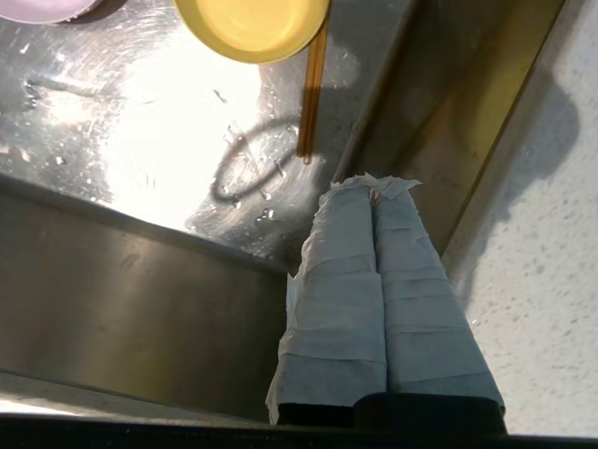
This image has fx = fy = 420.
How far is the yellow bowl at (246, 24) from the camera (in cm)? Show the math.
Real span ≈ 11.0 cm
Endpoints: (187, 24), (321, 24)
Span in pixels = 321 - 187 = 134 px
Depth = focal length × real span / span in pixels = 420 × 11.0 / 134 = 34.5 cm
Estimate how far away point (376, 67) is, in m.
0.390
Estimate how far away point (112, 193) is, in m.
0.379
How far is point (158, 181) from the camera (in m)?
0.384
